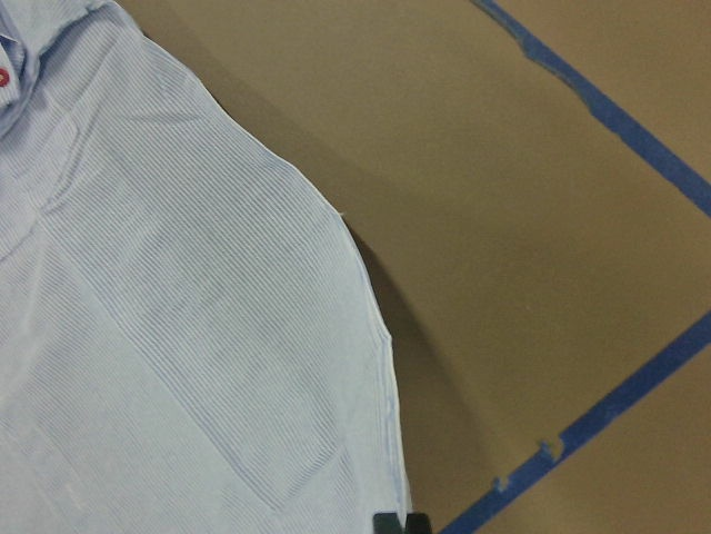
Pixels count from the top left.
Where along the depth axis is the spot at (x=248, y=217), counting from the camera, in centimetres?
Around 29.5cm.
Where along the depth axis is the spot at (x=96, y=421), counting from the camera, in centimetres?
Around 32.8cm.
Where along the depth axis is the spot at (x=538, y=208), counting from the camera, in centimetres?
Around 24.4cm.
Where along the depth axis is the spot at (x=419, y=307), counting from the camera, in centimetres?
Around 26.3cm.
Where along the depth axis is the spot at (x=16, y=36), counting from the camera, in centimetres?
Around 34.5cm.
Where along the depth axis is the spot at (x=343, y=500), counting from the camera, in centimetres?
Around 27.1cm.
